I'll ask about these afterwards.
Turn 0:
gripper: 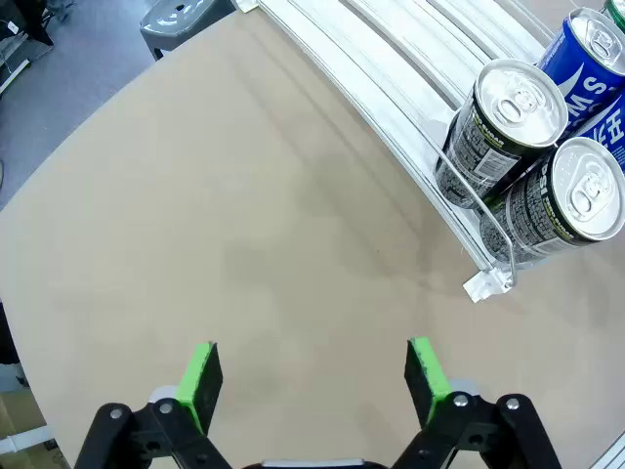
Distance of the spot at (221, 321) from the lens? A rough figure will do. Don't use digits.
twenty-seven centimetres
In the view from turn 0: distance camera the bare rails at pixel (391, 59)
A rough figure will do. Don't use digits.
twenty-nine centimetres
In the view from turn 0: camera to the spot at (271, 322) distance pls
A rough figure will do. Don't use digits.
twenty-six centimetres
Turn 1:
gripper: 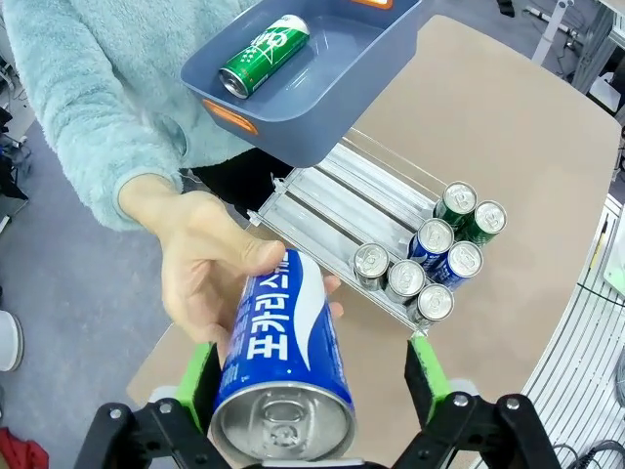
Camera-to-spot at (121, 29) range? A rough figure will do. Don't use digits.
thirty-seven centimetres
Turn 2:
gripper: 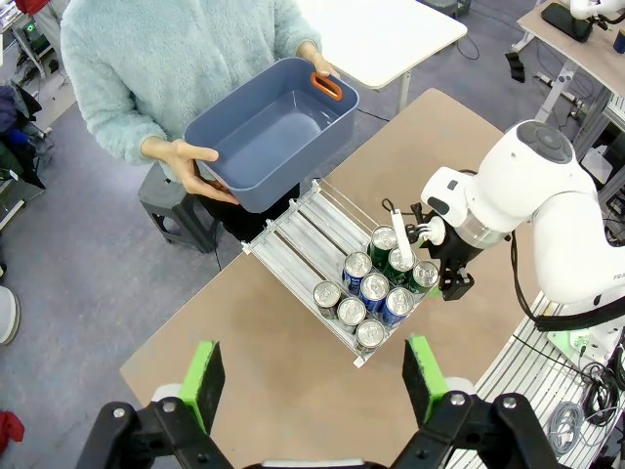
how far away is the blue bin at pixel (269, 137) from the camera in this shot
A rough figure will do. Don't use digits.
sixty-eight centimetres
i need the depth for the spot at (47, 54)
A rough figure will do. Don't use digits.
two hundred ninety-seven centimetres
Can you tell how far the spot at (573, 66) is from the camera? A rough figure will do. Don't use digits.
one hundred thirteen centimetres
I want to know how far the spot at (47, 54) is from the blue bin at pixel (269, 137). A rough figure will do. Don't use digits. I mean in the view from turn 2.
four hundred forty-one centimetres
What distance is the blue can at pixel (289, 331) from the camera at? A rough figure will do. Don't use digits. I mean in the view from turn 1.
thirteen centimetres
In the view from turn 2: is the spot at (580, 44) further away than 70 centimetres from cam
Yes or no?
yes
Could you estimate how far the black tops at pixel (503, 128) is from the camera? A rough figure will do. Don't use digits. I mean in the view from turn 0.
fourteen centimetres
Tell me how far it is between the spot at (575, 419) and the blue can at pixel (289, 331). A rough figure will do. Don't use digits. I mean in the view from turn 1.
eighty-five centimetres
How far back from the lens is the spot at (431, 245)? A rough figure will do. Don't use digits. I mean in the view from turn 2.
fifty centimetres
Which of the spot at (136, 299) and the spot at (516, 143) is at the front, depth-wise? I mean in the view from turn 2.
the spot at (516, 143)
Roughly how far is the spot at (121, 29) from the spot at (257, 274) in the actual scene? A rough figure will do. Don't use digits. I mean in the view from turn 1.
forty-three centimetres
